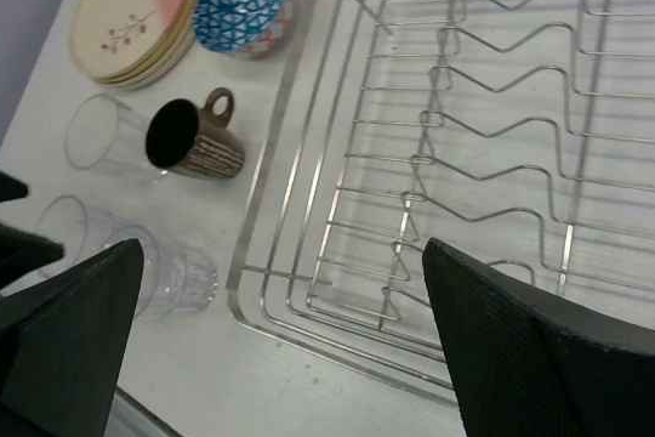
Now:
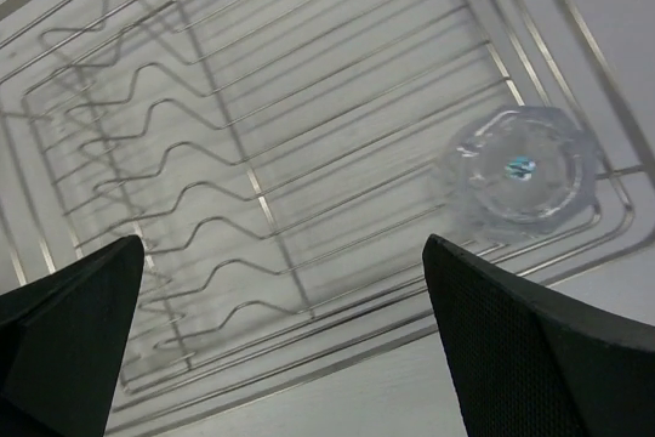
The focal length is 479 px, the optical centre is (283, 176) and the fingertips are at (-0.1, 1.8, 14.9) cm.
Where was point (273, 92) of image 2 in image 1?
[643, 131]
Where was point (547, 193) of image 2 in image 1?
out of view
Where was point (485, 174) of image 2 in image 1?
out of view
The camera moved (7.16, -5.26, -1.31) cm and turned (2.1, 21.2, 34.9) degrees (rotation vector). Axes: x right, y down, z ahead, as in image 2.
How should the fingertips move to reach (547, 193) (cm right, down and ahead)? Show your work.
Same point in image 1: out of view, so can't triangulate
Depth by eye ~ 22.9 cm
Right of the camera ~ 12.8 cm
Down from the camera ~ 0.8 cm
Offset = (right, down, depth) - fingertips = (12.8, 0.8, 22.9) - (-0.1, 1.8, 14.9) = (12.9, -1.0, 8.0) cm
Between the fingers? no
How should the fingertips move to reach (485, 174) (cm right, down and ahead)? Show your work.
Same point in image 1: out of view, so can't triangulate
Depth by eye ~ 23.6 cm
Right of the camera = (x - centre x) * depth / focal length = (485 - 283) * 23.6 / 479 = 10.0 cm
Down from the camera = (y - centre y) * depth / focal length = (174 - 176) * 23.6 / 479 = -0.1 cm
Offset = (right, down, depth) - fingertips = (10.0, -0.1, 23.6) - (-0.1, 1.8, 14.9) = (10.1, -1.9, 8.7) cm
Between the fingers? no
